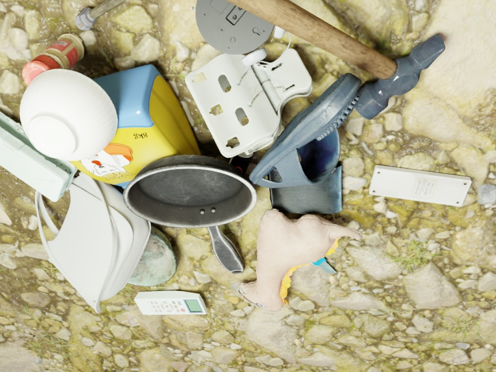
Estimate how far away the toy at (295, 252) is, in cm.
87.3
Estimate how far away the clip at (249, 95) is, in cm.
68.2
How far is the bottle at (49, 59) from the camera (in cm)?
68.5
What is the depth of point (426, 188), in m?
0.770
